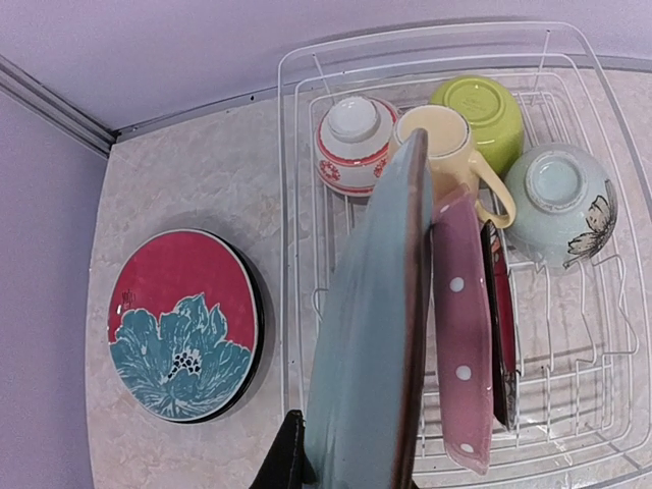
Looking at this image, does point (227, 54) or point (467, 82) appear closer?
point (467, 82)

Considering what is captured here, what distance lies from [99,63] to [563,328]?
643mm

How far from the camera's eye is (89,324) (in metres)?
0.440

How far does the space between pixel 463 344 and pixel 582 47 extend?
477 mm

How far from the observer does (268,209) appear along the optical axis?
1.340 ft

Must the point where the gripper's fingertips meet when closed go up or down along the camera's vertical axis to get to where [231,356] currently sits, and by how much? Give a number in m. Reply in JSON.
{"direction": "down", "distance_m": 0.063}

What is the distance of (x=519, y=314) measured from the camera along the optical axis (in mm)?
314

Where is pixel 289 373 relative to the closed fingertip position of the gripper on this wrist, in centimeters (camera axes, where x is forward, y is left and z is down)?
(26.0, 4.0, 8.1)

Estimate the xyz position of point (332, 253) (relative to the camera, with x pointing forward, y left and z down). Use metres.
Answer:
(0.377, -0.006, 0.008)

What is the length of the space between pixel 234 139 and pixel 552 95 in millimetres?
411

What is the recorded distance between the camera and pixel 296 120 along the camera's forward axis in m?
0.419

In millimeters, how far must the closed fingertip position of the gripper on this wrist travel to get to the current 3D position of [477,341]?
81

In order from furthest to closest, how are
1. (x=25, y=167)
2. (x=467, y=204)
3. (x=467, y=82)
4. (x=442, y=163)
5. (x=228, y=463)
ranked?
1. (x=25, y=167)
2. (x=228, y=463)
3. (x=467, y=82)
4. (x=442, y=163)
5. (x=467, y=204)

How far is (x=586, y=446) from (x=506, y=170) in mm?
295

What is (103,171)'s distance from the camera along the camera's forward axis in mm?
554

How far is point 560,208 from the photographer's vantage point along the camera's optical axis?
238mm

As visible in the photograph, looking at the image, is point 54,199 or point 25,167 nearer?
point 25,167

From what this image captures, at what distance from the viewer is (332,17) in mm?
356

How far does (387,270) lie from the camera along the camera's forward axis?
0.225ft

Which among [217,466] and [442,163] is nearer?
[442,163]

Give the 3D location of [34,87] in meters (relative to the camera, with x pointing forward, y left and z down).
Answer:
(0.379, 0.442, -0.238)

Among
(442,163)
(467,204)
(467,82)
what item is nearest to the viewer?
(467,204)

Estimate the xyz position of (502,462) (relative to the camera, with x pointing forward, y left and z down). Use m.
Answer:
(0.280, -0.172, 0.213)

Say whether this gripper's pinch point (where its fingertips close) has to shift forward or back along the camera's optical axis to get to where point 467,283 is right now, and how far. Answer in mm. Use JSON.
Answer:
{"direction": "forward", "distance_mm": 59}

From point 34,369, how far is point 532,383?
2.044 feet

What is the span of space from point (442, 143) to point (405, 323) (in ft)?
0.680

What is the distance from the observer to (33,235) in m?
0.407
